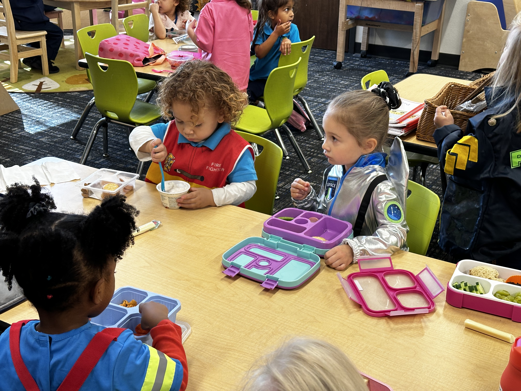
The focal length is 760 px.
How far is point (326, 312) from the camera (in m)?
1.644
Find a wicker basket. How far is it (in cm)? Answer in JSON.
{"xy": [449, 101], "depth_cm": 249.7}
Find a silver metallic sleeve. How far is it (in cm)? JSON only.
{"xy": [384, 229], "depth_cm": 186.2}
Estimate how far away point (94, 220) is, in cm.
137.0
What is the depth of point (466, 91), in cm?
246.9
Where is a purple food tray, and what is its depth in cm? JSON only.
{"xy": [308, 228], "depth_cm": 187.9}
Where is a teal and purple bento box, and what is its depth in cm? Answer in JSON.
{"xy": [286, 248], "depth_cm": 183.8}
